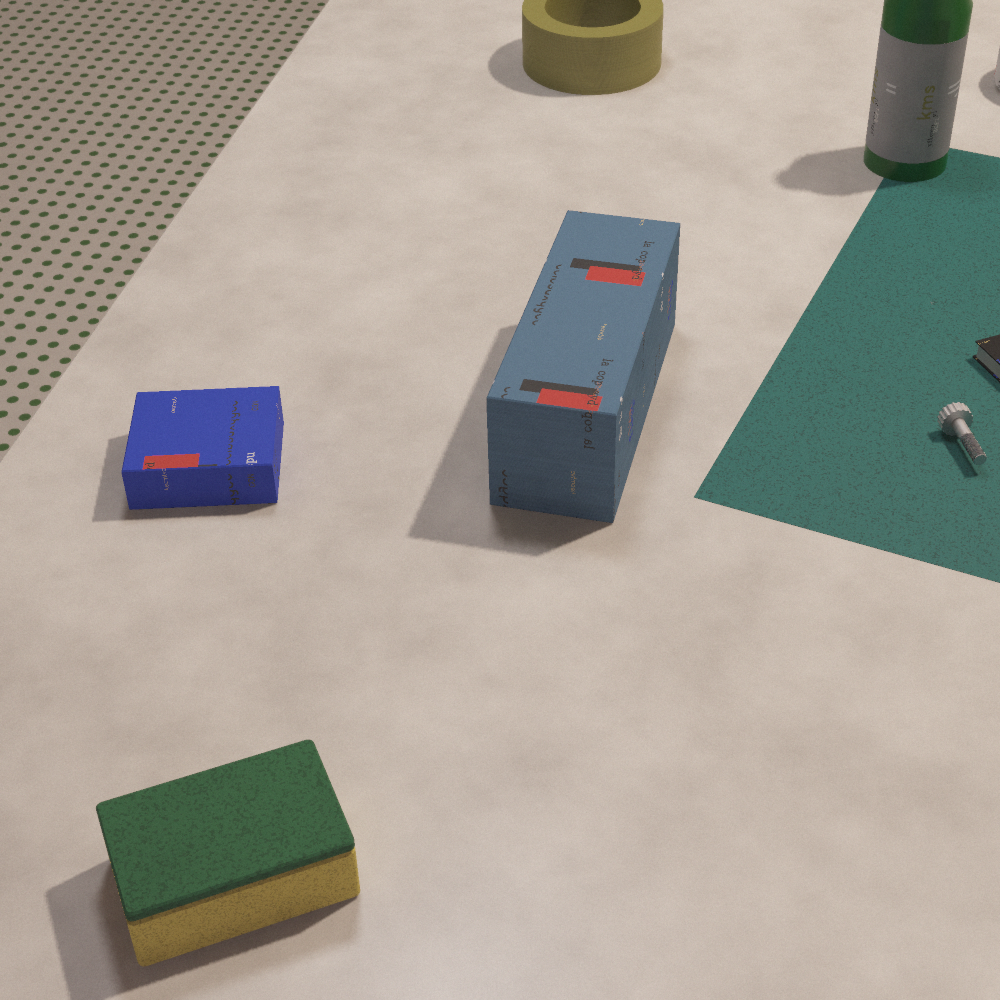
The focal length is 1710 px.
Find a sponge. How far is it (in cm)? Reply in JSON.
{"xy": [228, 851], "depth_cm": 73.2}
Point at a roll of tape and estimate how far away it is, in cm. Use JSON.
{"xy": [592, 48], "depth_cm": 131.1}
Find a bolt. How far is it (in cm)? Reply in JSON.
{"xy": [959, 426], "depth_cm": 98.7}
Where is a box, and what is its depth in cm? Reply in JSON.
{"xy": [583, 367], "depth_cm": 93.1}
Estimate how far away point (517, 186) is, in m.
1.231
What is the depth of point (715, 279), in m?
1.133
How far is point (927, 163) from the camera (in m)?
1.216
